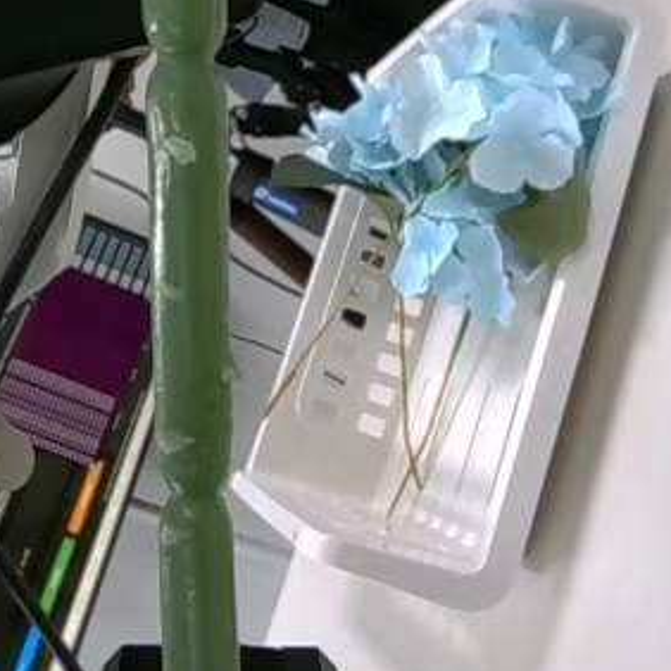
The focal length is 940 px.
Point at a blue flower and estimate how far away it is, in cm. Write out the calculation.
Position in the image: (541, 141)
Edges: (513, 192), (543, 94)
Span in the image = √((543 − 513)² + (192 − 94)²) = 102 px
Actual span ≈ 5.6 cm
Depth = focal length × actual span / span in the image = 940 × 5.6 / 102 = 51.6 cm
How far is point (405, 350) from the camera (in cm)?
74.8
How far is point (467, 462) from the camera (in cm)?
60.4
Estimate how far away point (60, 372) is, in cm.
206.4
